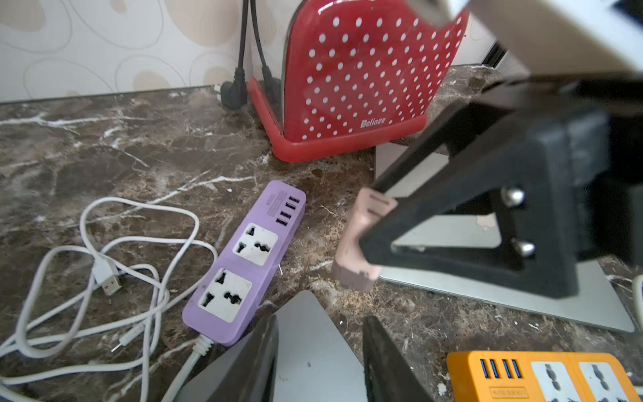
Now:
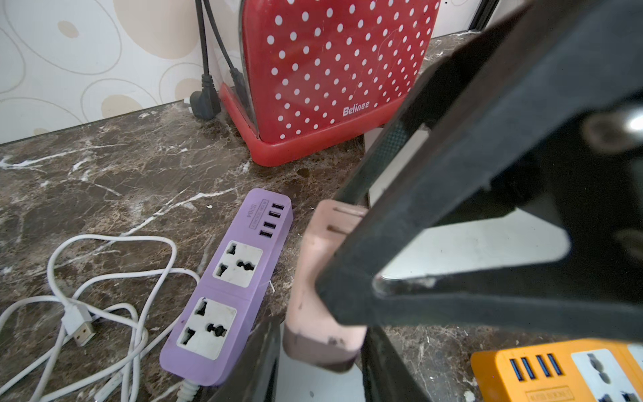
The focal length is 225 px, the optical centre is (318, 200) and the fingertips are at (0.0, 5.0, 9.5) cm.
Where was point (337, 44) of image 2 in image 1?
[367, 64]
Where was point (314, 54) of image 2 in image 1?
[346, 70]
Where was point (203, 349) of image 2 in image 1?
[221, 312]
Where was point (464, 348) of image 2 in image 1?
[442, 347]
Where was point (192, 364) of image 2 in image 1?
[210, 323]
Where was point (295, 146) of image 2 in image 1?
[314, 148]
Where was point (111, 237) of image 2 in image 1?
[138, 203]
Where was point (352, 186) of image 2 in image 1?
[384, 182]
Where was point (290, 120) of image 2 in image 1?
[314, 123]
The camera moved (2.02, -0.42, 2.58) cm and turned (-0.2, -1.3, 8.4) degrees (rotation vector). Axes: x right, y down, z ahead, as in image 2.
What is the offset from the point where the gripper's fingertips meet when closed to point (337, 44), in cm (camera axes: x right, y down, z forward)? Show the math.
In image 1: (367, 64)
Lens distortion: small, but non-square pixels can throw off triangulation
Depth by eye ~ 22.0 cm
Right of the camera ~ 1.8 cm
Down from the camera ~ -14.4 cm
From the fingertips = (right, down, depth) - fingertips = (1.8, -14.4, 22.0) - (0.0, 5.0, 9.5) = (1.8, -19.4, 12.5) cm
If I closed now, would that point be between the fingertips? no
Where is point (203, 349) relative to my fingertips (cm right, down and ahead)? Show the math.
In image 1: (221, 312)
Lens distortion: small
Corrected for the turn = (221, 312) rotated by (0.2, 1.3, -8.4) degrees = (244, 323)
Disparity in x = 244 - 203 = 41 px
Pixels from centre = 244 - 318 = -74 px
Depth = (focal length * move right - pixels from centre * move ahead) / disparity = (225 * 2.02 - (-74) * 2.58) / 41 = (454.5 - (-190.92)) / 41 = 645.42 / 41 = 15.7 cm
Right of the camera ~ -8.0 cm
Down from the camera ~ 9.7 cm
From the fingertips = (right, down, depth) - fingertips = (-8.0, 9.7, 15.7) - (0.0, 5.0, 9.5) = (-8.0, 4.7, 6.2) cm
If I closed now, would that point be between the fingertips? no
